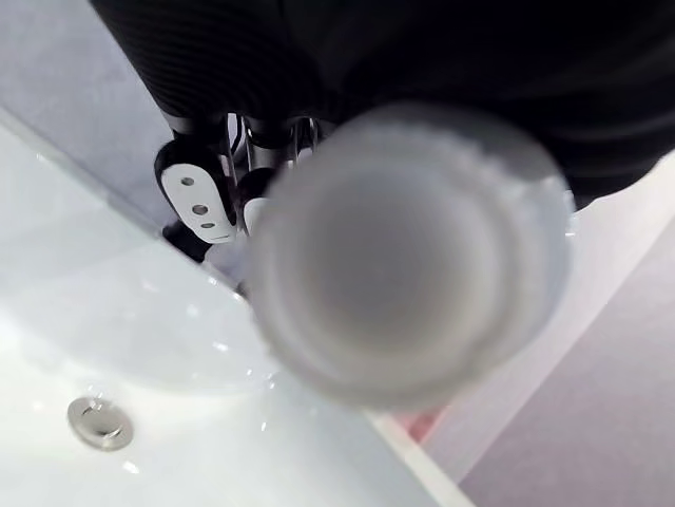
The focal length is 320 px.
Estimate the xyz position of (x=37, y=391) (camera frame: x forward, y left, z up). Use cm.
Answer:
(23.4, 23.1, -9.4)

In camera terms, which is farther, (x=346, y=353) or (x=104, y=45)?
(x=104, y=45)

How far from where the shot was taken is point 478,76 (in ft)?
0.161

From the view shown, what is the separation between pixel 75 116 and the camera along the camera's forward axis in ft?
0.978

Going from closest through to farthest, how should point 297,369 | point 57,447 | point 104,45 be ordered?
1. point 297,369
2. point 57,447
3. point 104,45

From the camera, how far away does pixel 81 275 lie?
269 mm

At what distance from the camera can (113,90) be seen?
30.8 cm

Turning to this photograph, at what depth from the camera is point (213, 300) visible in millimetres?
341

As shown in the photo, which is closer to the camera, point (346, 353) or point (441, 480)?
point (346, 353)

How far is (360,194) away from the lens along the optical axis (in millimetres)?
70

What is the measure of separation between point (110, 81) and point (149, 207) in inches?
4.87

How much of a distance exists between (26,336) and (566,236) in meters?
0.357

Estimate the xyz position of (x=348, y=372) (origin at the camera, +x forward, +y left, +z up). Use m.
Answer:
(0.084, -0.001, -0.028)

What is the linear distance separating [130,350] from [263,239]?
28.9cm

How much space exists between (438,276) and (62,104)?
388 millimetres

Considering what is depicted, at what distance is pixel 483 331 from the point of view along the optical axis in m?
0.074

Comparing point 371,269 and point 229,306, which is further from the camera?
point 229,306

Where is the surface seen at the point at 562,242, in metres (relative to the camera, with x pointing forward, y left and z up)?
(0.065, -0.044, 0.005)

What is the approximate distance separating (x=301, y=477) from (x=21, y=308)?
278 millimetres

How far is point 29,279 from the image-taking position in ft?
0.811

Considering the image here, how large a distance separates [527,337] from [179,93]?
98 mm

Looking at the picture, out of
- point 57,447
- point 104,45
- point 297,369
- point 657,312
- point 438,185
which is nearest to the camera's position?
point 438,185

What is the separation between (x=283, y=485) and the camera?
29.6 centimetres
